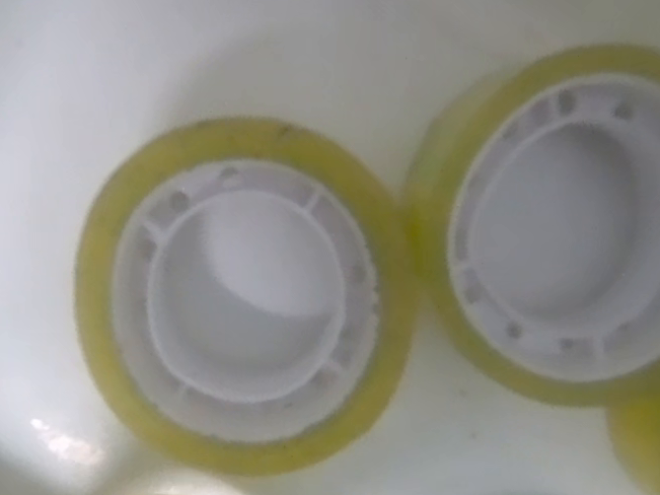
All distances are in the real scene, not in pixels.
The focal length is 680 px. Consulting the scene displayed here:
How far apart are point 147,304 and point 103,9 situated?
38 mm

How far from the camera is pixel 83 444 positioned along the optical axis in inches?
4.23

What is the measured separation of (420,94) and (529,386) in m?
0.041

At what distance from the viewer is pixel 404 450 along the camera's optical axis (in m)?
0.112

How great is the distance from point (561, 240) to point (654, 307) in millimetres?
16

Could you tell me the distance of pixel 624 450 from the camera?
11.1cm

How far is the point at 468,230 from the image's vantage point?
0.094m

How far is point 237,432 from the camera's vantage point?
0.306 feet

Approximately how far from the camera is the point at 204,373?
10.0 centimetres

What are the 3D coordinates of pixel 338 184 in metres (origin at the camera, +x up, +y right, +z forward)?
(0.007, 0.001, 0.087)

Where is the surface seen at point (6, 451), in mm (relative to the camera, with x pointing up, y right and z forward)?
(-32, -54, 107)

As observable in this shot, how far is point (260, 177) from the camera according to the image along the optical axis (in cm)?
8.9

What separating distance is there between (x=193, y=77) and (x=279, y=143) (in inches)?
0.80

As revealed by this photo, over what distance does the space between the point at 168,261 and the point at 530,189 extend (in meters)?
0.054

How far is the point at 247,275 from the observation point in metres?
0.104

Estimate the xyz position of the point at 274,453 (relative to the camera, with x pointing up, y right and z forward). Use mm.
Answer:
(-27, -8, 93)

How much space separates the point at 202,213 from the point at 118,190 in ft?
0.058

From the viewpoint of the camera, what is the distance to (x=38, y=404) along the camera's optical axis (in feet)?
0.346
